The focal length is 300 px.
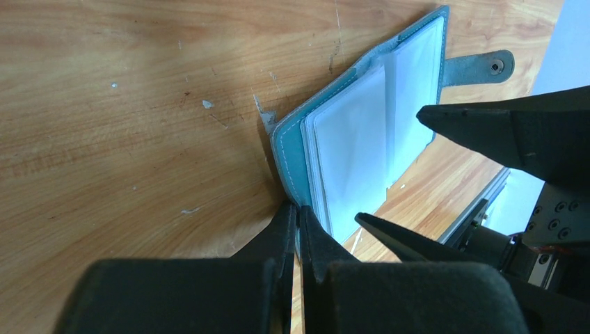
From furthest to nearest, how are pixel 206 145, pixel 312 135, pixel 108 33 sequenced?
pixel 312 135 → pixel 206 145 → pixel 108 33

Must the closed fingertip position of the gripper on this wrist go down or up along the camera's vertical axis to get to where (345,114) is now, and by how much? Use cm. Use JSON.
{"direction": "up", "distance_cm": 4.5}

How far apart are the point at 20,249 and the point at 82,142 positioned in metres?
0.03

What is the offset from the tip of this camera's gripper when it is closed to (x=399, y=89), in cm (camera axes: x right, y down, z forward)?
(5.8, -6.5, 2.4)

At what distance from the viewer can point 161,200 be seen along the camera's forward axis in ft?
0.34

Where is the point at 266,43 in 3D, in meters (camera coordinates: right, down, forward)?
(-0.013, -0.047, 0.111)

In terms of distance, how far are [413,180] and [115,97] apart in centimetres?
24.0

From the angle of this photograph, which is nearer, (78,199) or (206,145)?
(78,199)

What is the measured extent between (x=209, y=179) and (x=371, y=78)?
0.296 feet

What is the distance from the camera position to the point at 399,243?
133 millimetres

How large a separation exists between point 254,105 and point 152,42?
0.04 meters

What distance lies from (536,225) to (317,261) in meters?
0.14

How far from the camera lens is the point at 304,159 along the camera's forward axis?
13.3cm

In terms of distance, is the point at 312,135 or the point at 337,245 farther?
the point at 312,135

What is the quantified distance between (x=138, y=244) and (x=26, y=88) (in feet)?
0.18

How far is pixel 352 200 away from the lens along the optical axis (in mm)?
175

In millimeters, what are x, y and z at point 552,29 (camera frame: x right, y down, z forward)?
(418, -232, 491)

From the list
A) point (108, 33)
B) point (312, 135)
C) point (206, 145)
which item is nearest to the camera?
point (108, 33)

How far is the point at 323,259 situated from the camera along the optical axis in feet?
0.26

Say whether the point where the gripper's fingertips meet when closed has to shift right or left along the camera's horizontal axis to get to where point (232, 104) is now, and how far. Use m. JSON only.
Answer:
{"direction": "left", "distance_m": 0.024}

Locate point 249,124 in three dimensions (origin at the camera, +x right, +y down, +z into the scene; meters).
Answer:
(-0.020, -0.018, 0.118)

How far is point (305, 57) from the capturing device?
0.13 m

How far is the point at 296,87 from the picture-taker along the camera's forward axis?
12.9 cm

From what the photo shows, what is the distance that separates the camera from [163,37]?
0.09m

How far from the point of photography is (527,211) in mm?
689

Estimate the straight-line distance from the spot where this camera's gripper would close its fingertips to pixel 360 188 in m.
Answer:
0.05

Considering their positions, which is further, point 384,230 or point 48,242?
point 384,230
